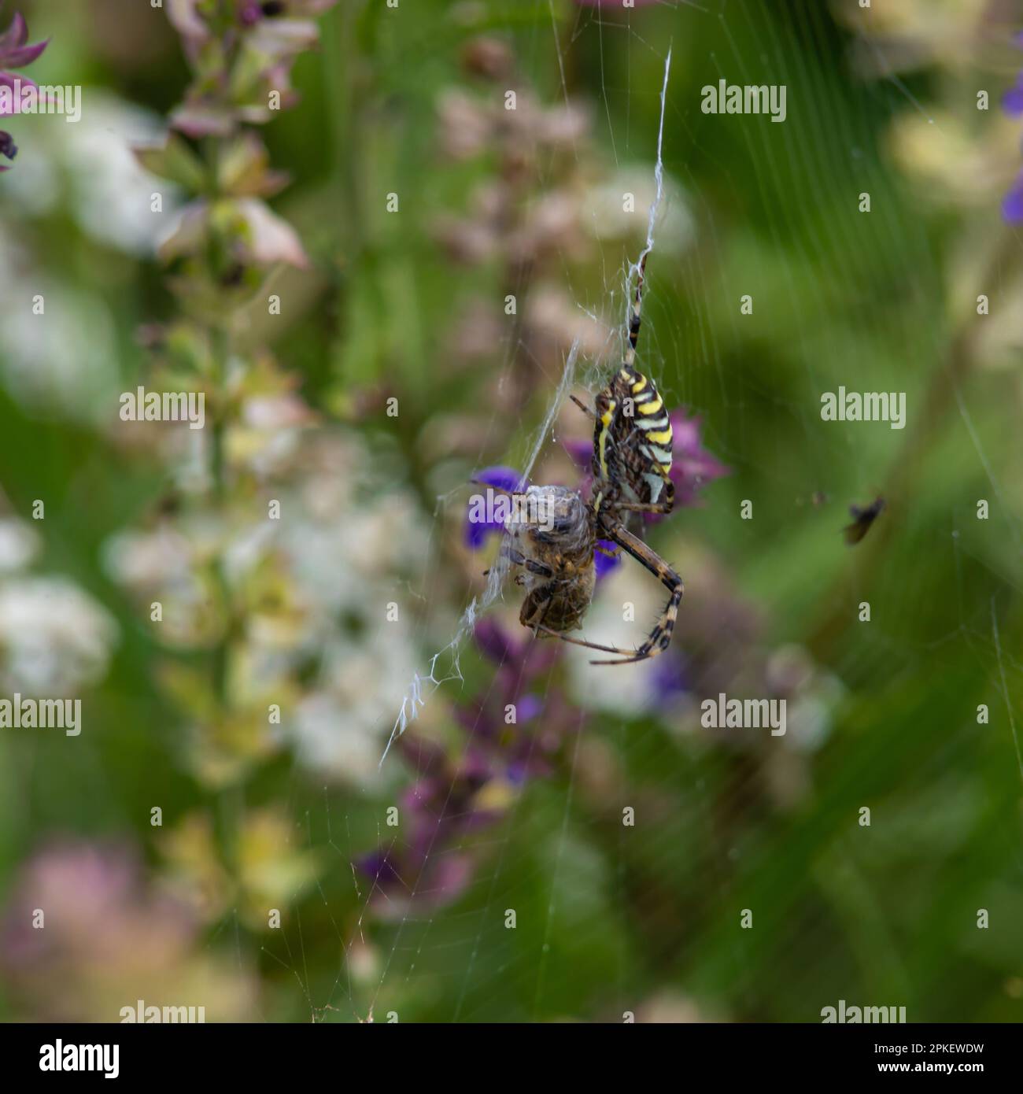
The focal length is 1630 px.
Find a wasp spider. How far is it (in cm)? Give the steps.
Pixel: (605, 510)
Opposite edges: (566, 641), (644, 254)
Apparent span = √((644 − 566)² + (641 − 254)²) = 395 px
True span ≈ 4.1 cm
Depth = focal length × true span ÷ apparent span = 1630 × 4.1 ÷ 395 = 16.9 cm
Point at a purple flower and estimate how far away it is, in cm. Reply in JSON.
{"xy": [482, 519], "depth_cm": 17.0}
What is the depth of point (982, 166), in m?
0.220
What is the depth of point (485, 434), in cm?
20.7
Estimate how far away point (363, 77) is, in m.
0.205
